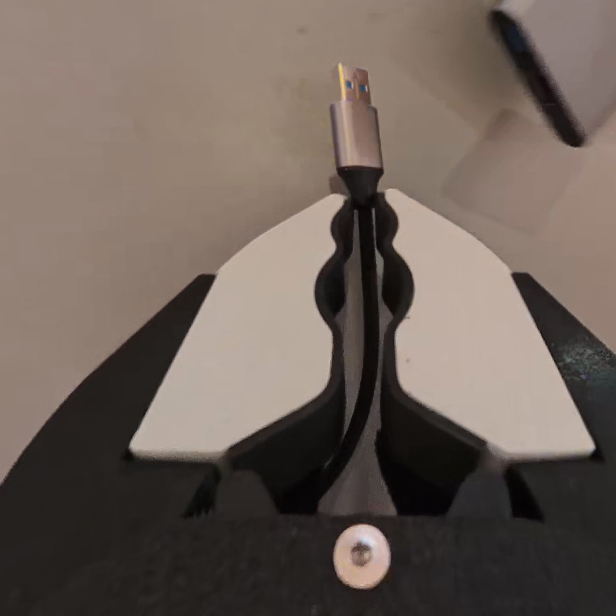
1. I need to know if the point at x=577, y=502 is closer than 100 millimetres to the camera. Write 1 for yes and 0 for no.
1
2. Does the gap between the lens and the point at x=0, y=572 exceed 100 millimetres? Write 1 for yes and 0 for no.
0
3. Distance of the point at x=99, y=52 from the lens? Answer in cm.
17.5 centimetres
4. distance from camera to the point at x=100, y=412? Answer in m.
0.076 metres
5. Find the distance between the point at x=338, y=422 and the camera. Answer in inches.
3.1 inches
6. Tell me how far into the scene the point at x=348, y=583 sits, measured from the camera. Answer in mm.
53 millimetres
